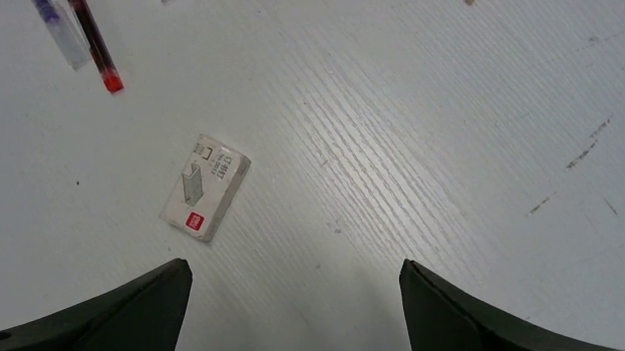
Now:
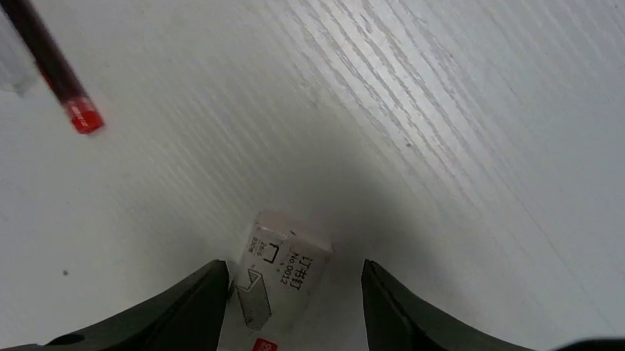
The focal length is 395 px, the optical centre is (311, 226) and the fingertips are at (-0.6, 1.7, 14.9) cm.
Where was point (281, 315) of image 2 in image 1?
[210, 195]
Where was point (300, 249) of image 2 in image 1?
[225, 151]
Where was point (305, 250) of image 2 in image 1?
[228, 152]
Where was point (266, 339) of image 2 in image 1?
[197, 213]
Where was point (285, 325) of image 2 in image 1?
[212, 204]
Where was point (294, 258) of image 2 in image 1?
[221, 157]
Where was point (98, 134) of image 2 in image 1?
[119, 94]
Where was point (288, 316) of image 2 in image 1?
[217, 197]
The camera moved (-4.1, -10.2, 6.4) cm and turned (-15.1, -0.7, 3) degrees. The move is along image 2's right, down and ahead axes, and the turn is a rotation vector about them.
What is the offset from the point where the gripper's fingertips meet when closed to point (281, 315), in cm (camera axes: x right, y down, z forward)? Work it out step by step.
Same point in image 1: (210, 195)
Lens distortion: small
Without the rotation = (210, 195) rotated by (15.1, 0.7, -3) degrees = (205, 91)
Parallax in y = 91 - 315 = -224 px
Pixels from centre = 91 - 226 = -135 px
Depth = (focal length * move down - pixels from centre * move ahead) / parallax = (395 * (-10.2) - (-135) * 6.4) / (-224) = (-4029 - (-864)) / (-224) = -3165 / (-224) = 14.1 cm
Right of the camera = (x - centre x) * depth / focal length = (281 - 311) * 14.1 / 395 = -1.1 cm
Down from the camera = (y - centre y) * depth / focal length = (315 - 226) * 14.1 / 395 = 3.2 cm
From the fingertips = (right, down, depth) - fingertips = (-1.1, 3.2, 14.1) - (-0.6, 1.7, 14.9) = (-0.5, 1.5, -0.8) cm
Between the fingers? yes
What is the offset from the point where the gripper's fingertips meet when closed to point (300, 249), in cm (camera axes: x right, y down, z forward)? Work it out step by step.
Same point in image 1: (225, 151)
Lens distortion: small
Without the rotation = (225, 151) rotated by (15.1, 0.7, -3) degrees = (216, 40)
Parallax in y = 40 - 249 = -209 px
Pixels from centre = 40 - 226 = -186 px
Depth = (focal length * move down - pixels from centre * move ahead) / parallax = (395 * (-10.2) - (-186) * 6.4) / (-209) = (-4029 - (-1190.4)) / (-209) = -2838.6 / (-209) = 13.6 cm
Right of the camera = (x - centre x) * depth / focal length = (300 - 311) * 13.6 / 395 = -0.4 cm
Down from the camera = (y - centre y) * depth / focal length = (249 - 226) * 13.6 / 395 = 0.8 cm
From the fingertips = (right, down, depth) - fingertips = (-0.4, 0.8, 13.6) - (-0.6, 1.7, 14.9) = (0.2, -0.9, -1.3) cm
Between the fingers? maybe
